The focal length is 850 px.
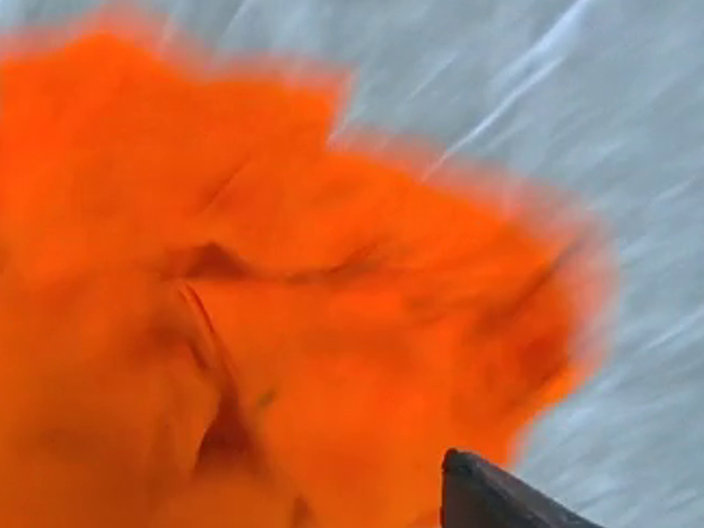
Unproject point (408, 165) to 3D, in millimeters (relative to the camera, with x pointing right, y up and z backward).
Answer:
(24, 43, -391)

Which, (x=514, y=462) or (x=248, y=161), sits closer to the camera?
(x=248, y=161)

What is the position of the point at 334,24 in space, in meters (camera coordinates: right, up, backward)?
(-0.009, 0.102, -0.382)

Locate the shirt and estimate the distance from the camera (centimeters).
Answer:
[217, 425], 31.7 centimeters

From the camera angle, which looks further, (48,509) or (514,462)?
(514,462)

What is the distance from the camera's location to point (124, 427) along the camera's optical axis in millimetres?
309

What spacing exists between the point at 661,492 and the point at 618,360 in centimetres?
7.6

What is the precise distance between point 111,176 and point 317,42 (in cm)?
11.2

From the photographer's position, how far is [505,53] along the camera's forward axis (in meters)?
0.427

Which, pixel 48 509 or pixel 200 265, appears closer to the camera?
pixel 48 509

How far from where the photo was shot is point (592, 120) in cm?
45.1

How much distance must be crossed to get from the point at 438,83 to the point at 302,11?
0.073 meters

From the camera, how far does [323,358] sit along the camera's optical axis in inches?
12.70

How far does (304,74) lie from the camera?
372 mm

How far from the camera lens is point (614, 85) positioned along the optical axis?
0.460 metres

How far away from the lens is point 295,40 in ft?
1.220

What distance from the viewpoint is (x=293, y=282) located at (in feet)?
1.089

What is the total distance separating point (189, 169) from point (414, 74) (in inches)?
4.82
